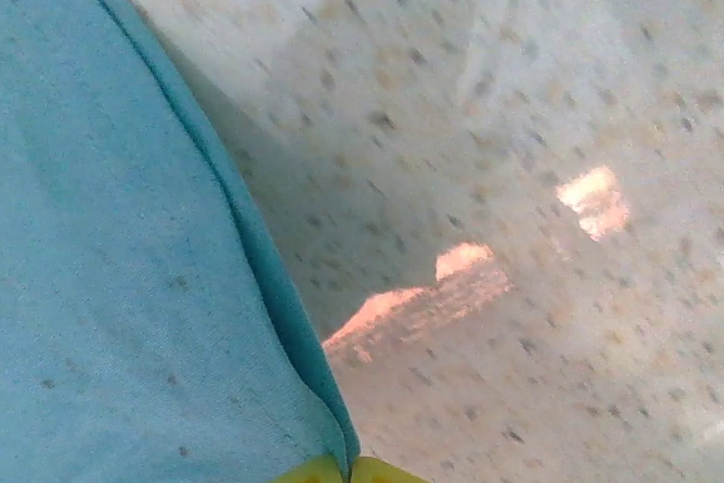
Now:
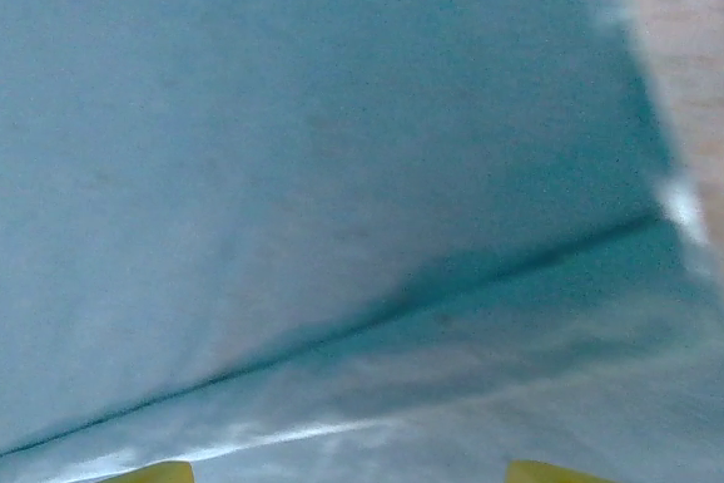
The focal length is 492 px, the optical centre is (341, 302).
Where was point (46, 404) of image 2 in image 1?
out of view
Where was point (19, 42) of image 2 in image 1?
out of view
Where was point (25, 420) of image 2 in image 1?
out of view
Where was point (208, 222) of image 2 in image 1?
out of view
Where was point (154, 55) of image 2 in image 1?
out of view
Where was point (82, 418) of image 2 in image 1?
out of view
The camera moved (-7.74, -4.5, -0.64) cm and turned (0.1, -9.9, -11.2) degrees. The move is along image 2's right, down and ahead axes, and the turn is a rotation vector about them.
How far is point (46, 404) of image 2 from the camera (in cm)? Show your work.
In image 1: out of view, so can't triangulate
Depth by eye ≈ 21.6 cm
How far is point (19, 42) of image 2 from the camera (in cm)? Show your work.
In image 1: out of view, so can't triangulate
Depth by eye ≈ 13.9 cm
